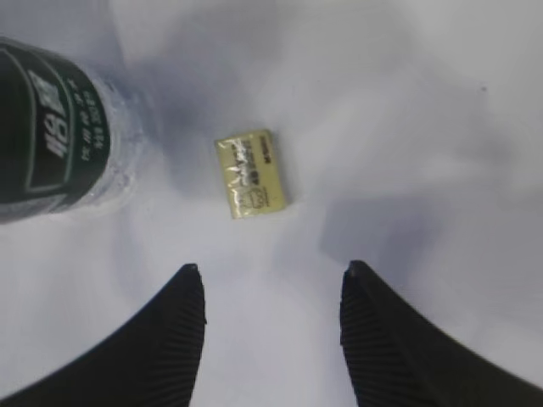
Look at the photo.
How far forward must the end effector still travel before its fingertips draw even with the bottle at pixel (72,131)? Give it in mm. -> About 26 millimeters.
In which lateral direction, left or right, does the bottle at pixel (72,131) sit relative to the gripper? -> Left.
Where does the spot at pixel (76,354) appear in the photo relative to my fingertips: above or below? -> Below.
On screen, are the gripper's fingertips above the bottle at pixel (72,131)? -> No.
